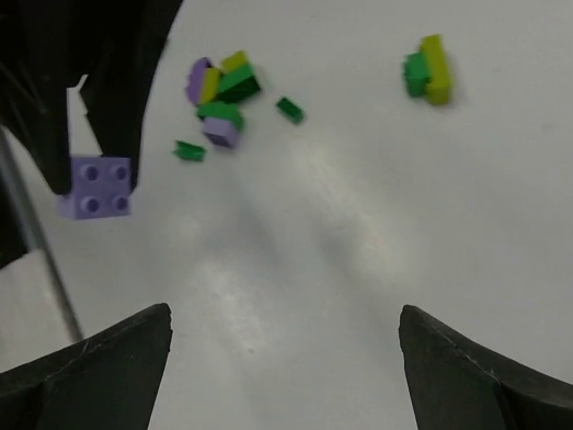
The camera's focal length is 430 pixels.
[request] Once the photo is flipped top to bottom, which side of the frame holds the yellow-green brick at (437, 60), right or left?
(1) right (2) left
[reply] (1) right
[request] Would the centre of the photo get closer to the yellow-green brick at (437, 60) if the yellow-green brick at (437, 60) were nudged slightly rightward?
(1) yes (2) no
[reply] (2) no
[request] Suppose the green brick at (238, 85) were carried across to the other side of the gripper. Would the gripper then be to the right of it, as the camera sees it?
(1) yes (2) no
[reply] (2) no
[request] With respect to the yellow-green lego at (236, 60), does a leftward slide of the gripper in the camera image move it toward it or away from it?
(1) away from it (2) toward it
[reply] (2) toward it
